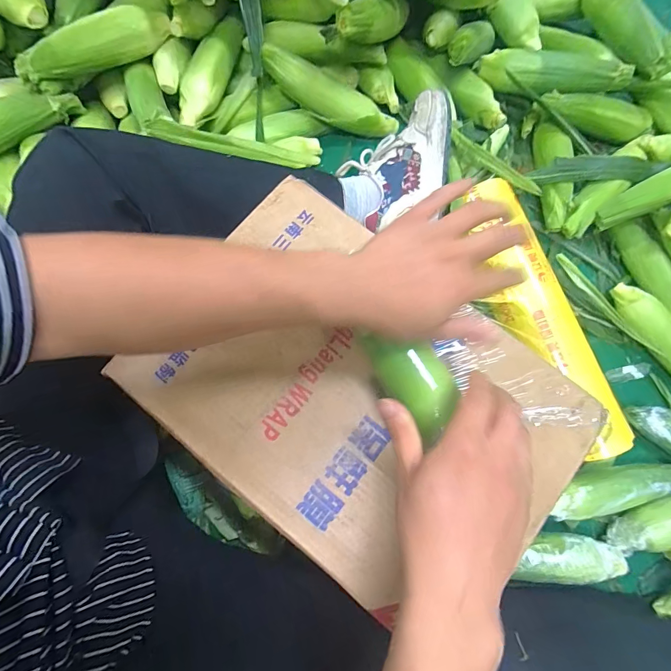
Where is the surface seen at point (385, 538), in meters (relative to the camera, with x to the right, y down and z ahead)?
(0.046, 0.187, 0.334)

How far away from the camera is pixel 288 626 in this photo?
15.13 inches

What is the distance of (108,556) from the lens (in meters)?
0.325

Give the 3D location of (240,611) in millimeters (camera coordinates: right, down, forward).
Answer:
(-103, 300, 396)

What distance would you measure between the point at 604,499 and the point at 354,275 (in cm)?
48.9

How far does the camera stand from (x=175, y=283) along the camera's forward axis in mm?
250

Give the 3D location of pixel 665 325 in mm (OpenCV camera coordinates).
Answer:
(506, -16, 558)

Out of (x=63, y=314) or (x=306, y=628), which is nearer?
(x=63, y=314)

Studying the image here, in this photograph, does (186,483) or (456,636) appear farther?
(186,483)

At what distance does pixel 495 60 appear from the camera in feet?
1.975

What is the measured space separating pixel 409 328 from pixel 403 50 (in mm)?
645

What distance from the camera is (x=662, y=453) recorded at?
1.805 feet

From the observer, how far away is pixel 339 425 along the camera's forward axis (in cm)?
35.9

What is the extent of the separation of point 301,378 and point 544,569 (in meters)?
0.409

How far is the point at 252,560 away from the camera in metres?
0.435

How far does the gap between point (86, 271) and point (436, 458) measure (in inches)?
10.17

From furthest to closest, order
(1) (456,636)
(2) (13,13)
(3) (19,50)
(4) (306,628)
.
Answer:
(3) (19,50) > (2) (13,13) > (4) (306,628) > (1) (456,636)

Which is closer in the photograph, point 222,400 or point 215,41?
point 222,400

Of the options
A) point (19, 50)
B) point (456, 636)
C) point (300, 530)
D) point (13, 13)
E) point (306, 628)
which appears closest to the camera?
point (456, 636)

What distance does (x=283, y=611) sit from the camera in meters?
0.394

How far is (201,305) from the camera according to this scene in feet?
0.852

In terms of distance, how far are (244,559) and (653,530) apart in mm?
535

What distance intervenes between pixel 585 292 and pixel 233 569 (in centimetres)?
64.9
